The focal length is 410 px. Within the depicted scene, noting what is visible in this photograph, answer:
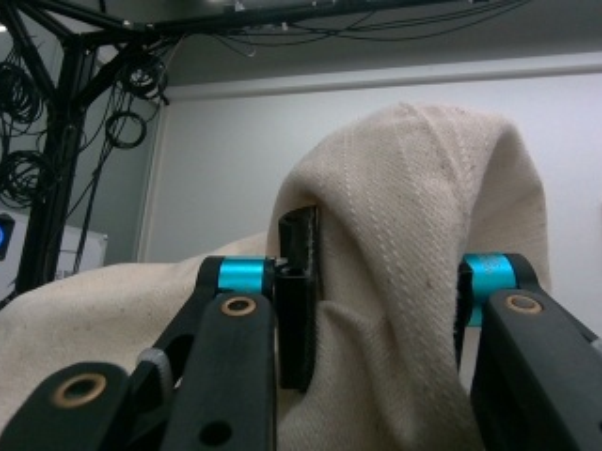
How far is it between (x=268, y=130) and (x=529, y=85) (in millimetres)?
2216

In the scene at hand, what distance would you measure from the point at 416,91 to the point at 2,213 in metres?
3.099

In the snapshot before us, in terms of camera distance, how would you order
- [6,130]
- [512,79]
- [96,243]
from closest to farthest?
[6,130] < [96,243] < [512,79]

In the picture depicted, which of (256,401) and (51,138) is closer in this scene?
(256,401)

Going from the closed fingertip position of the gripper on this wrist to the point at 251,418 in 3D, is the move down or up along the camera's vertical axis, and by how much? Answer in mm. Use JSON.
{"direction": "down", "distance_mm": 17}

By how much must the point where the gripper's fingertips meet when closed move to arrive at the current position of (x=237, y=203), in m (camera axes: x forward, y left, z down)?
(3.546, 0.570, -0.198)

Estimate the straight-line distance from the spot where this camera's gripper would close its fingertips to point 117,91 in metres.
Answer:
1.593

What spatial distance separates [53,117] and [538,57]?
3454 millimetres

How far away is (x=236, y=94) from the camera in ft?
12.946

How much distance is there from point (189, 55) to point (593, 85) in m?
3.652

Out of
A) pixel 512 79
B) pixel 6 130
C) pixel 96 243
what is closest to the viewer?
pixel 6 130

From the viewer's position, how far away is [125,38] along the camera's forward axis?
56.29 inches

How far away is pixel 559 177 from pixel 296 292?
11.518 ft

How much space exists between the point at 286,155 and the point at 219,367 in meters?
3.647

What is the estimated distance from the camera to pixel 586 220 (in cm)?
287.6

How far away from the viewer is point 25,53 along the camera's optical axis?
1.323 metres

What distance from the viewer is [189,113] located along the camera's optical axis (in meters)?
4.040

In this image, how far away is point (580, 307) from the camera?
9.032 feet

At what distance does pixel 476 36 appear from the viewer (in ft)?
11.188

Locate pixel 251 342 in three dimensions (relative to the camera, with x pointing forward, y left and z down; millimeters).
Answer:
(64, 8, 18)

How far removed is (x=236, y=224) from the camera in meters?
3.616

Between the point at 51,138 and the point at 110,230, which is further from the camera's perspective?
the point at 110,230

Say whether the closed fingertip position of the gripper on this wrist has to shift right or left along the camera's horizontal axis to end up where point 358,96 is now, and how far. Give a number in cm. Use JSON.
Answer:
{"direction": "right", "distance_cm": 49.4}

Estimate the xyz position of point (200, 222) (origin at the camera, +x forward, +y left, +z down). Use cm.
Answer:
(370.8, 90.4, -2.5)

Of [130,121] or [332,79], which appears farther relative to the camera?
[332,79]

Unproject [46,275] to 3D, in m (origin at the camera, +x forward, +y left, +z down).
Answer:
(1.338, 0.825, 0.162)

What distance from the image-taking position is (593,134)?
2993 mm
